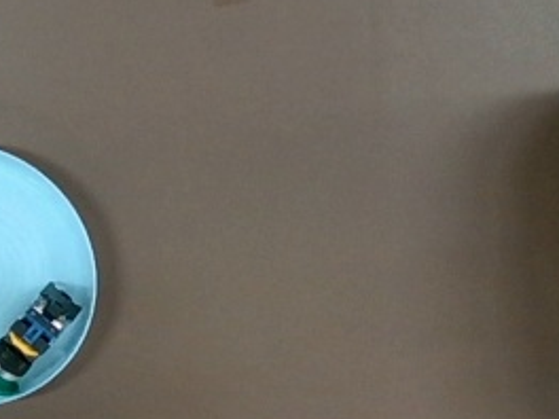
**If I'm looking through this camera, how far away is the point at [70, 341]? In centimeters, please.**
The camera is separated from the point at [70, 341] by 56.1 cm.

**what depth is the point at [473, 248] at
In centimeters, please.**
The camera sees the point at [473, 248] at a depth of 56.8 cm.

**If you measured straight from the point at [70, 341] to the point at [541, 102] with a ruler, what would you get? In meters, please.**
From the point at [70, 341] to the point at [541, 102] it is 0.357 m.

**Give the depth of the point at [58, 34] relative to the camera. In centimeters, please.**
Measured from the camera, the point at [58, 34] is 55.1 cm away.

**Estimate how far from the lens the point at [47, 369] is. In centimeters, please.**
The point at [47, 369] has a depth from the camera of 56.2 cm.

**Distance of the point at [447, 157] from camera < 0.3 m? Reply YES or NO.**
NO

